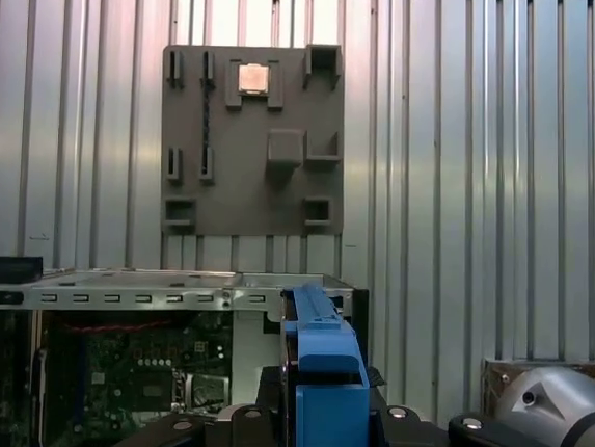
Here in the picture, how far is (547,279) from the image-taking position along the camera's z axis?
50.1 centimetres

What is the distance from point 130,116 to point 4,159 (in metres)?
0.148

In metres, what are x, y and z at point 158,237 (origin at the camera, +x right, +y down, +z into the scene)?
(-0.158, 0.016, 0.464)

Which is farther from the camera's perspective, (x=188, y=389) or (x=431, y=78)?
(x=431, y=78)

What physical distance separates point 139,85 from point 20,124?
0.141 m

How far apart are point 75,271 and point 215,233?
148 mm

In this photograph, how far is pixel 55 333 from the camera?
375 millimetres

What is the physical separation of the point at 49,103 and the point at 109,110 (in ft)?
0.224

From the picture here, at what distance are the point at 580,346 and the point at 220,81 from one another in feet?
1.757

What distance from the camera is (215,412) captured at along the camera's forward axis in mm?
438

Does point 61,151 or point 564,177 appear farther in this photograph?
point 564,177

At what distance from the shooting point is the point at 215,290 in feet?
0.980

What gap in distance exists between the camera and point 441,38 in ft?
1.660

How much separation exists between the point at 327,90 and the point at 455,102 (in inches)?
6.23

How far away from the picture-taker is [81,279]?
341 mm

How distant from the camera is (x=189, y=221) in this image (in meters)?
0.428

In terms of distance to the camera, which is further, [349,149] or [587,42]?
[587,42]

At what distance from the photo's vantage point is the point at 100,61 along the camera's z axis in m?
0.471

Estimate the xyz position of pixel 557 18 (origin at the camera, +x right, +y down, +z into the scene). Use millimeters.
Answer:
(327, -259, 521)

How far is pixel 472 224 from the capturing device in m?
0.496

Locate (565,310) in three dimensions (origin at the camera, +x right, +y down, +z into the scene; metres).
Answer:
(0.327, 0.106, 0.501)
